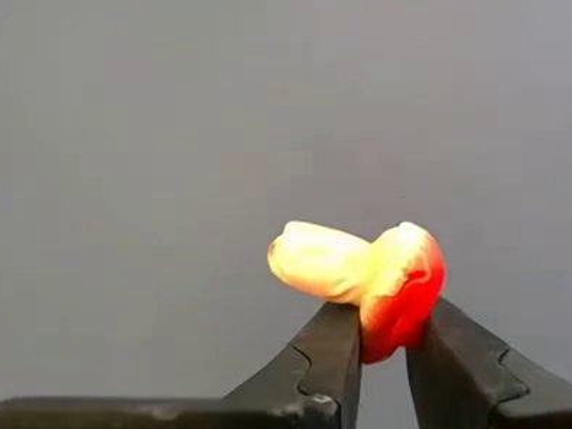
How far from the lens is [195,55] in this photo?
18.5 centimetres

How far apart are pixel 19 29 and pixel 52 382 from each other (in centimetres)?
13.0

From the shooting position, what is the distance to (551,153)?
17.8 centimetres

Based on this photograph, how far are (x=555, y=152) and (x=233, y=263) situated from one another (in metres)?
0.136

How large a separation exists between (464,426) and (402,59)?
0.151 meters

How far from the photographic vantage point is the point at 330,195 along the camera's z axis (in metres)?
0.180

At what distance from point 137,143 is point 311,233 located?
0.353 feet

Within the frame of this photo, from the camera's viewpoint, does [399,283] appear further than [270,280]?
No

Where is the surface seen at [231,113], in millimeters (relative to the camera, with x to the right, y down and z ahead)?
(-20, -38, 183)

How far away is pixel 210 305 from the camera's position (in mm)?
178

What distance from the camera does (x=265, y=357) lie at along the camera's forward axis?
0.176 m

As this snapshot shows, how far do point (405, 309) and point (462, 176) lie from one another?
0.357ft

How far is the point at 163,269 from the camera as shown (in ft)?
0.588

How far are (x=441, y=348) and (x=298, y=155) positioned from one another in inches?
4.63

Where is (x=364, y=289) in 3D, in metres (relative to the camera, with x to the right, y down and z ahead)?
(0.016, 0.015, 0.090)

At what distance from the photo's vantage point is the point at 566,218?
177mm

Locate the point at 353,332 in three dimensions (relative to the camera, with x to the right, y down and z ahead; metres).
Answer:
(0.012, 0.021, 0.080)

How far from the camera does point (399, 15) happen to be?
18.4 centimetres

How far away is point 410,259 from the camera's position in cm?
8.7

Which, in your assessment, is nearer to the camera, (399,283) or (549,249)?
(399,283)
